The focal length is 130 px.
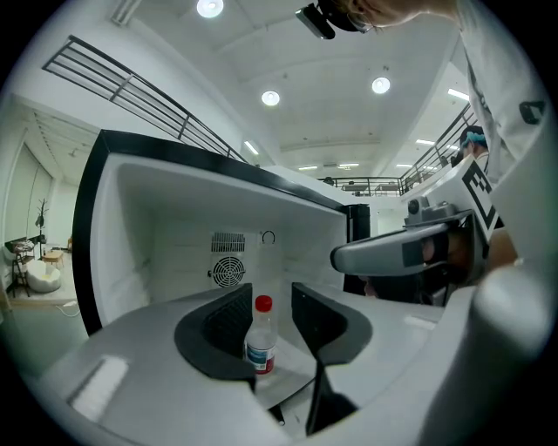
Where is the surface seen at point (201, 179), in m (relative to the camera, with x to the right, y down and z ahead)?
(-0.069, -0.037, 0.111)

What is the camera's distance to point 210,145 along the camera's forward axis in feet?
9.674

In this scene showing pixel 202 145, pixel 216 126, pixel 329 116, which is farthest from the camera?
pixel 329 116

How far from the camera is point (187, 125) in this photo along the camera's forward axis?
7.339 feet

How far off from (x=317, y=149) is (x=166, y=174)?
744.6cm

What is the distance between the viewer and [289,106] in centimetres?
396.9

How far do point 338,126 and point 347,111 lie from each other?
0.819 m

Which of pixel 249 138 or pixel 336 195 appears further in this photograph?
pixel 249 138

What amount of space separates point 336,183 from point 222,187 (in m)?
6.287

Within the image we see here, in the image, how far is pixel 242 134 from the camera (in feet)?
14.535

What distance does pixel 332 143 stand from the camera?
18.382 ft

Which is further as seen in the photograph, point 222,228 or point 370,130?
point 370,130

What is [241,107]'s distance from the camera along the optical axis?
3.675m

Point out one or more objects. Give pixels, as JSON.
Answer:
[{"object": "clear bottle", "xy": [259, 341]}]

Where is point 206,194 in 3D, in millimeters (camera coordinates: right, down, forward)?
(-83, -29, 146)

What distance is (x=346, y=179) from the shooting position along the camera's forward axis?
5.311 m

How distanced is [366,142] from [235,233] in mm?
7464

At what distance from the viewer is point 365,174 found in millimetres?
7174
